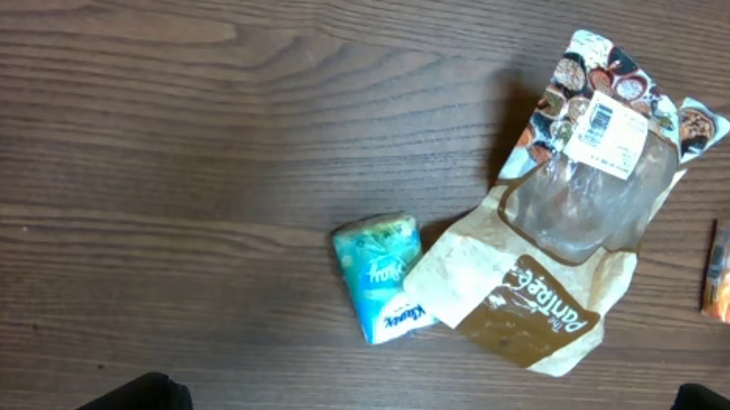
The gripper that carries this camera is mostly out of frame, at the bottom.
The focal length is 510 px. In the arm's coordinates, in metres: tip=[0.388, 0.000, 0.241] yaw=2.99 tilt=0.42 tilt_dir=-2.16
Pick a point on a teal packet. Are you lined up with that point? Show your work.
Teal packet: pixel (379, 248)
Going straight down, the gripper lands at: (356, 255)
Offset right in the picture ≈ 0.014 m
Offset up in the picture ≈ 0.004 m
Picture right, in the arm's axes = (cos(yaw), sin(yaw)) = (cos(2.99), sin(2.99)) = (-0.989, 0.151)
Picture up, in the arm's axes = (-sin(yaw), cos(yaw)) = (-0.151, -0.989)
Move = offset right × picture right + offset up × picture up = 0.014 × (-0.989, 0.151) + 0.004 × (-0.151, -0.989) = (-0.014, -0.002) m
Goal = tip + move = (0.388, 0.000) + (-0.014, -0.002) = (0.374, -0.002) m
Length of the move = √((-0.014)² + (-0.002)²) = 0.014 m
Lined up (within 0.02 m)? 0.014 < 0.02, so yes
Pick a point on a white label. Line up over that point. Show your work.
White label: pixel (604, 145)
Going straight down, the gripper lands at: (356, 255)
Offset right in the picture ≈ 0.141 m
Offset up in the picture ≈ 0.067 m
Picture right, in the arm's axes = (cos(yaw), sin(yaw)) = (cos(2.99), sin(2.99)) = (-0.989, 0.151)
Picture up, in the arm's axes = (-sin(yaw), cos(yaw)) = (-0.151, -0.989)
Move = offset right × picture right + offset up × picture up = 0.141 × (-0.989, 0.151) + 0.067 × (-0.151, -0.989) = (-0.150, -0.045) m
Goal = tip + move = (0.388, 0.000) + (-0.150, -0.045) = (0.238, -0.045) m
Length of the move = √((-0.150)² + (-0.045)²) = 0.157 m
Lined up already (within 0.02 m)? 0.157 ≥ 0.02, so no
